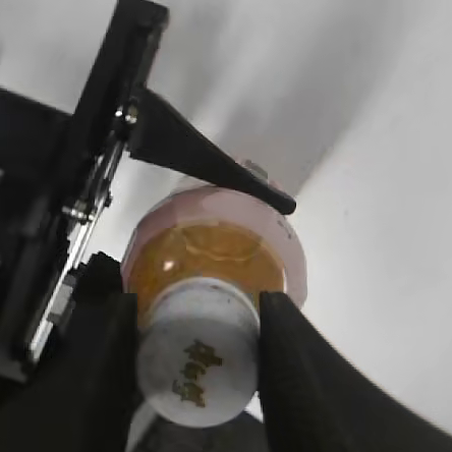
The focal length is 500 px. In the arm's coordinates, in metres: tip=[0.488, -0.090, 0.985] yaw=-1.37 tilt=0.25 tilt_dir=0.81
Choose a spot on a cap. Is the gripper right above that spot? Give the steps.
Cap: pixel (198, 368)
Going straight down, the gripper lands at: (200, 330)
Offset right in the image ≈ 0.002 m
Offset up in the image ≈ 0.000 m
Image right, in the arm's axes = (cos(yaw), sin(yaw)) = (cos(-1.37), sin(-1.37)) = (0.199, -0.980)
Image up, in the arm's axes = (-sin(yaw), cos(yaw)) = (0.980, 0.199)
Move = offset right × image right + offset up × image up = 0.002 × (0.199, -0.980) + 0.000 × (0.980, 0.199) = (0.000, -0.002) m
Target = tip + move = (0.488, -0.090) + (0.000, -0.002) = (0.488, -0.092) m
Length of the move = √(0.000² + (-0.002)²) = 0.002 m
Lined up (within 0.02 m)? 0.002 < 0.02, so yes
